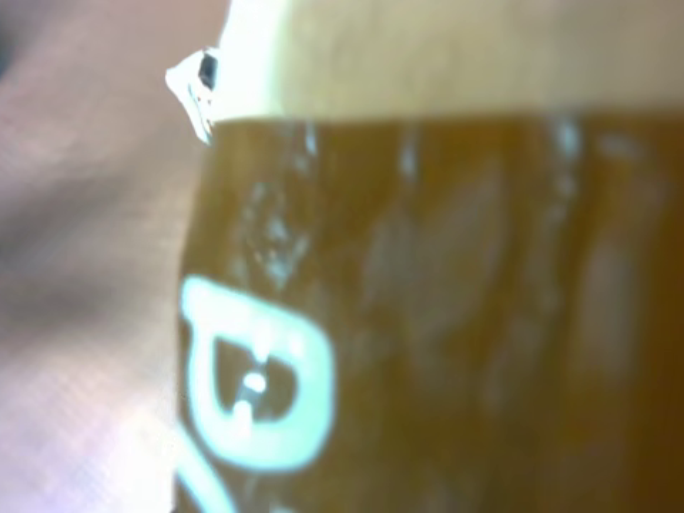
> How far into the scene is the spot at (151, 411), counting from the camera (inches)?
Its depth is about 13.6 in.
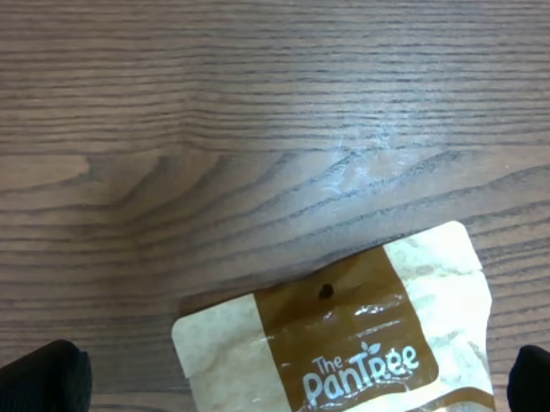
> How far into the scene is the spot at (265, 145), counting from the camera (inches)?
Its depth is about 8.6 in.
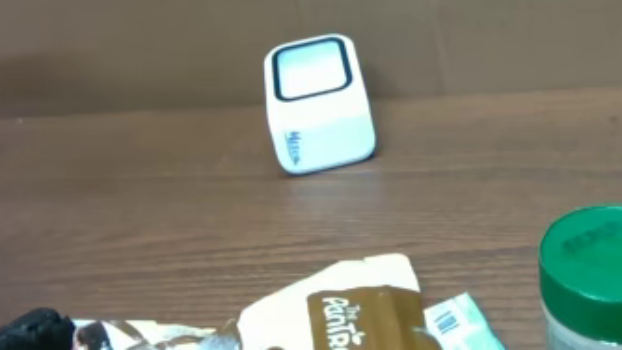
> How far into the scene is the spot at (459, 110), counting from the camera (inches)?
Its depth is about 23.3 in.
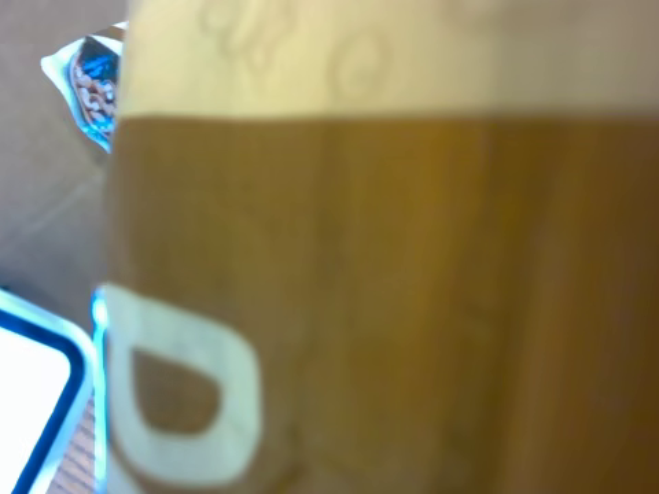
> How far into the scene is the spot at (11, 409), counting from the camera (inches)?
Its depth is about 6.4 in.
